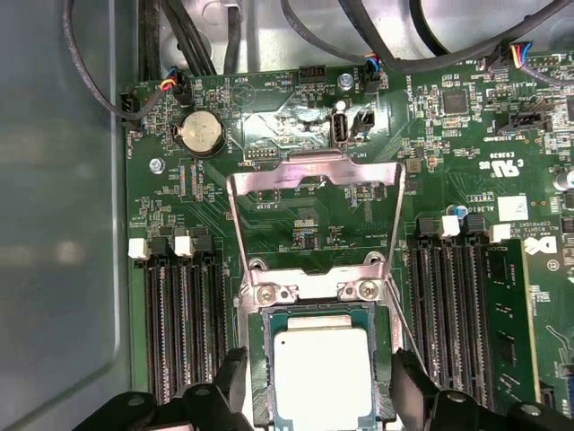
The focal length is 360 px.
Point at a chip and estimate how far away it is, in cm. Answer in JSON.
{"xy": [455, 103], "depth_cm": 16.9}
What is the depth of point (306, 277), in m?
0.162
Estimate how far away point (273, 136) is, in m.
0.172
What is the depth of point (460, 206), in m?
0.158
